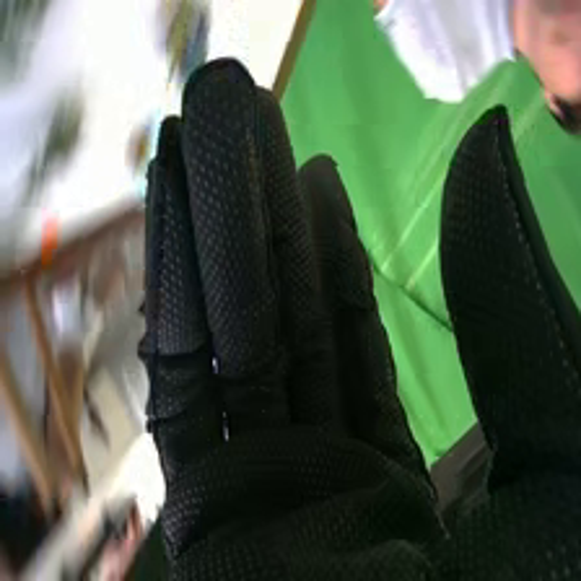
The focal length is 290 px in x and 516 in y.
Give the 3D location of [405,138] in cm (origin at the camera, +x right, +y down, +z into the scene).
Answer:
(44.6, -33.3, 115.6)

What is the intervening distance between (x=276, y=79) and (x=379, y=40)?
0.818 meters

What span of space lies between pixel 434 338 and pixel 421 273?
22.2 centimetres

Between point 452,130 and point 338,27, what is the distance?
0.486 metres

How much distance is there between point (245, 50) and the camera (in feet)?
1.123

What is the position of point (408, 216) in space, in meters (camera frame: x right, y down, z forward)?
(0.489, -0.172, 1.241)

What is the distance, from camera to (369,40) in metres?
1.103

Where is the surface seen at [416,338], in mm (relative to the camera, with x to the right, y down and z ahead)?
(594, 136, 1411)

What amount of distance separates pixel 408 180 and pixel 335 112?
1.113ft

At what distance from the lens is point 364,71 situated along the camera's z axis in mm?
1145

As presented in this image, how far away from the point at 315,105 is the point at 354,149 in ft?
0.649

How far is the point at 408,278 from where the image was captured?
1311 mm

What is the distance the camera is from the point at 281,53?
41.0 centimetres

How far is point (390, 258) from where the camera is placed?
1.321 meters

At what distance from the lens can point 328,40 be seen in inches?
45.65

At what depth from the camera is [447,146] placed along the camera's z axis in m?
1.110

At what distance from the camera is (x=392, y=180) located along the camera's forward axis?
122.4cm
